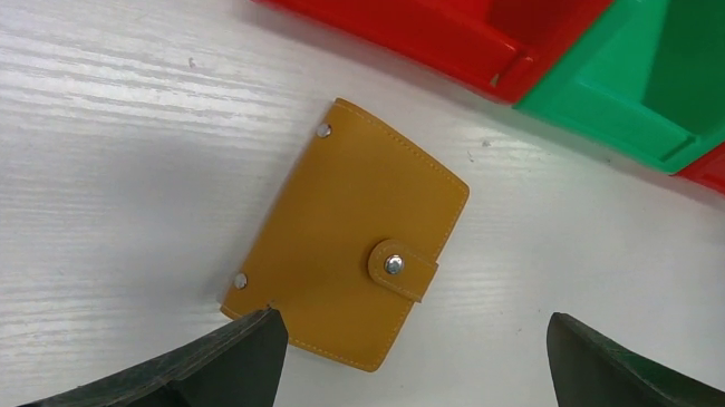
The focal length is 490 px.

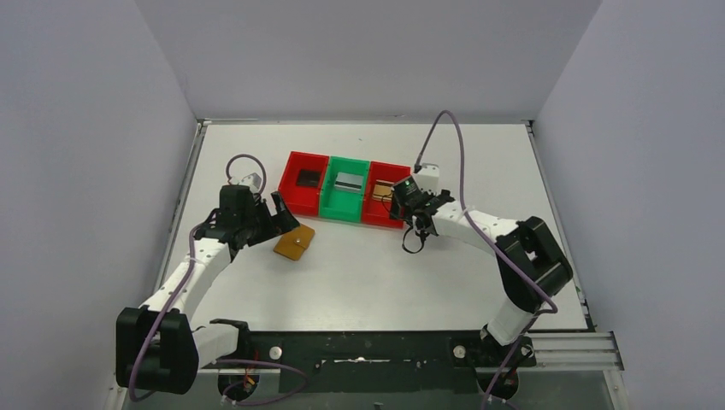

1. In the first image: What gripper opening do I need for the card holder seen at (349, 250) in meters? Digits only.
0.080
